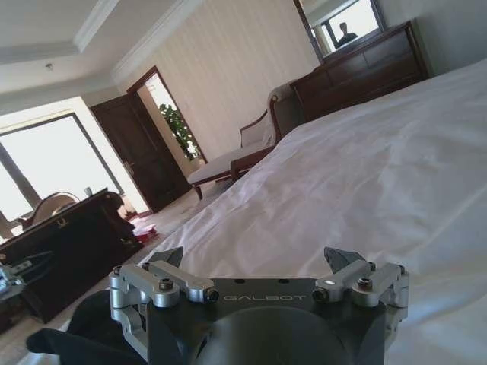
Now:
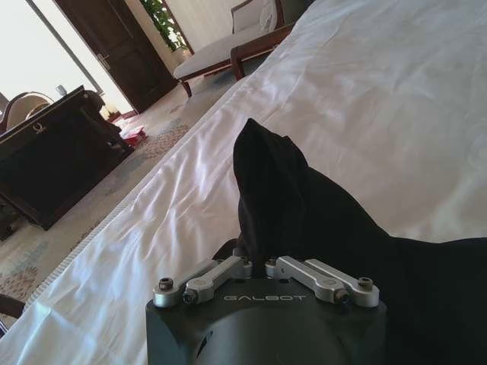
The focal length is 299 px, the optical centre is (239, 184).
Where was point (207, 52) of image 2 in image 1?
[218, 162]
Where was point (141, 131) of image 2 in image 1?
[153, 229]
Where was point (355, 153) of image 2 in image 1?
[272, 235]
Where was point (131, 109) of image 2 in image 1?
[147, 209]
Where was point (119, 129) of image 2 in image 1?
[133, 227]
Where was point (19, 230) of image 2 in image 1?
[18, 323]
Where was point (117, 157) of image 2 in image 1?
[127, 252]
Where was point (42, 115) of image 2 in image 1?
[67, 212]
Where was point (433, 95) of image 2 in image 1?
[325, 198]
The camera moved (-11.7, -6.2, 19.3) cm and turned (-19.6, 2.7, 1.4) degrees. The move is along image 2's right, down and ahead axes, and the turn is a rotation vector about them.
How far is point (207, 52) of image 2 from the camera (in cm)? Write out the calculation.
Same point in image 1: (218, 162)
Lens distortion: small
With the camera's turn undone = (218, 162) rotated by (19.6, -2.7, -1.4) degrees = (199, 52)
Disparity in x = 199 - 207 = -8 px, too small to triangulate
Depth ≈ 350.1 cm
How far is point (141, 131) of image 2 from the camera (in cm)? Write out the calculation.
Same point in image 1: (153, 229)
Lens distortion: small
With the camera's turn undone = (153, 229) rotated by (19.6, -2.7, -1.4) degrees = (137, 128)
Disparity in x = 137 - 141 = -4 px, too small to triangulate
Depth ≈ 345.1 cm
